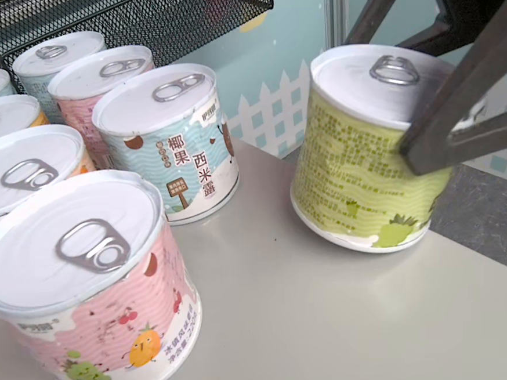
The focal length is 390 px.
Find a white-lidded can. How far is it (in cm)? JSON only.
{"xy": [159, 121], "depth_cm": 20.4}
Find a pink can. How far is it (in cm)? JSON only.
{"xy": [78, 266], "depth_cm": 13.9}
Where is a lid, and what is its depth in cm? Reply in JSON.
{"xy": [82, 232], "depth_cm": 15.2}
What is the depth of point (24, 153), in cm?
20.9
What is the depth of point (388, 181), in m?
0.159
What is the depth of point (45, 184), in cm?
18.5
